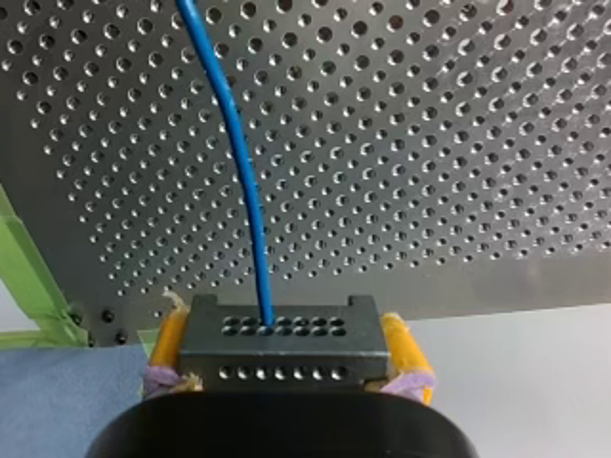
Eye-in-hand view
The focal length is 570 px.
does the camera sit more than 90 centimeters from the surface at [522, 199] No.
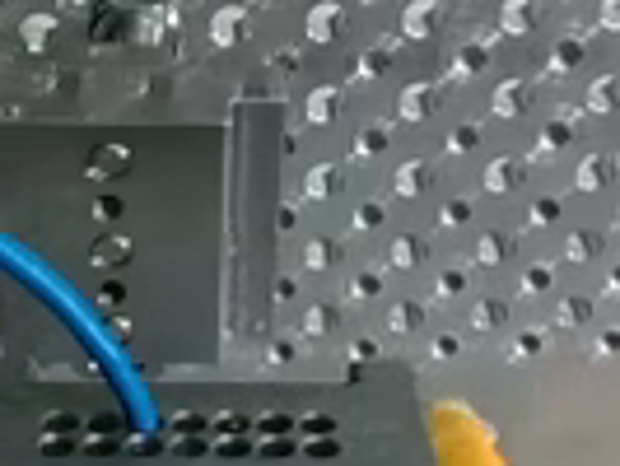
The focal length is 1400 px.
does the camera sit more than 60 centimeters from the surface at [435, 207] No.
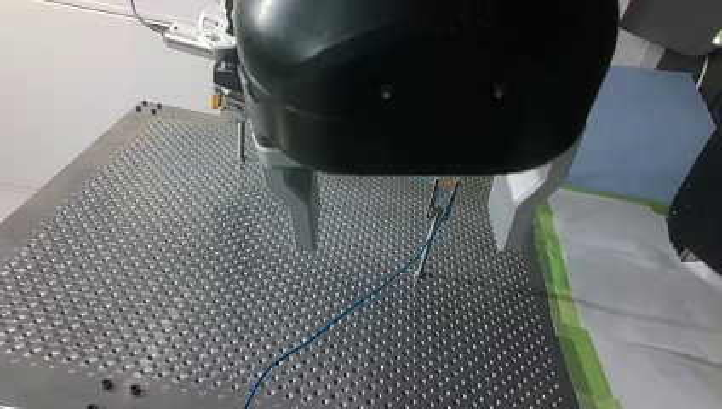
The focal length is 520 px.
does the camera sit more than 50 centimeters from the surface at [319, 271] Yes.
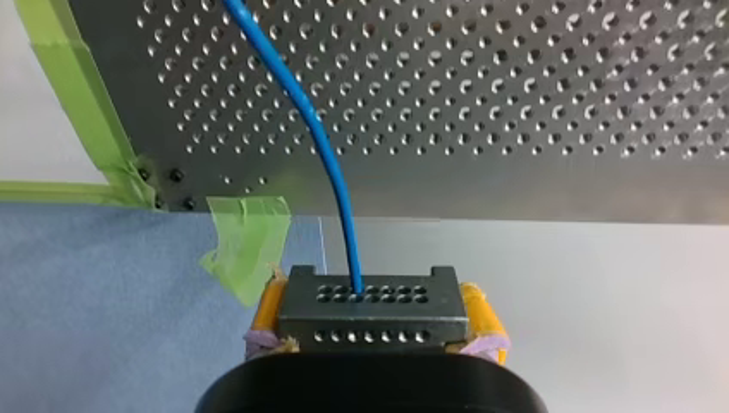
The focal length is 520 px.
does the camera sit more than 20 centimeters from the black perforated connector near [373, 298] No.
